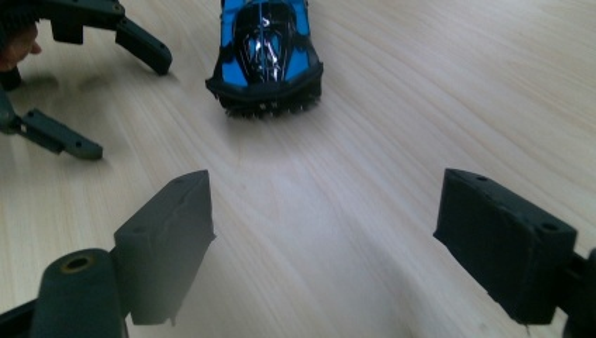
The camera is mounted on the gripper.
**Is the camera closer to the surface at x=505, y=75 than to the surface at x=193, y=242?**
no

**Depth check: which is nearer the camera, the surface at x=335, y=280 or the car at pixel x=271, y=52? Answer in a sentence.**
Pretty sure it's the surface at x=335, y=280.

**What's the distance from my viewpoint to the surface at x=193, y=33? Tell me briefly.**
Approximately 261 millimetres.

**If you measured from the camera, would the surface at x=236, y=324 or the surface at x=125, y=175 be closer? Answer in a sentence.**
The surface at x=236, y=324 is closest.

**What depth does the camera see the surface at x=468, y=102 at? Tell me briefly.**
Maybe 186 millimetres.

